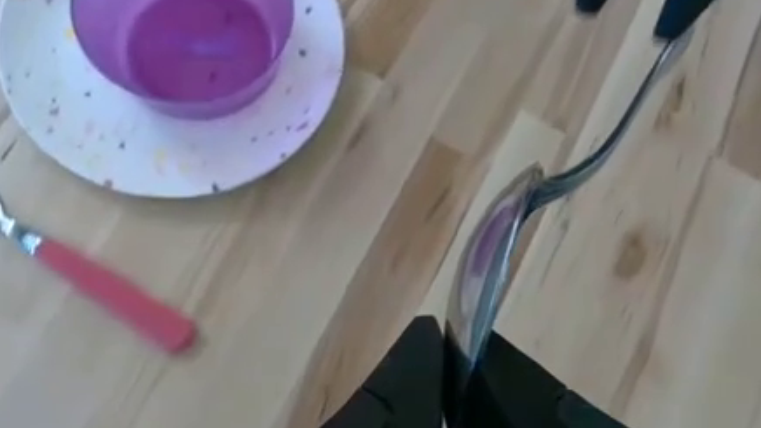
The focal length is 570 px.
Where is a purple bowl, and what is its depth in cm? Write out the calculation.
Location: (184, 16)
Edges: (74, 23), (292, 23)
Apparent size = 292 - 74 = 218 px
Physical size ≈ 11.9 cm
Depth = focal length × physical size / apparent size = 570 × 11.9 / 218 = 31.1 cm
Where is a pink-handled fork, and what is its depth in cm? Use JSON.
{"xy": [51, 261], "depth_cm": 30.5}
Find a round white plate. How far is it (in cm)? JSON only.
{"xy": [301, 103], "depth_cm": 34.2}
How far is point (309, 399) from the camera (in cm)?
30.9
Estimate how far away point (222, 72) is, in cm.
33.9
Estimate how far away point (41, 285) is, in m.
0.301
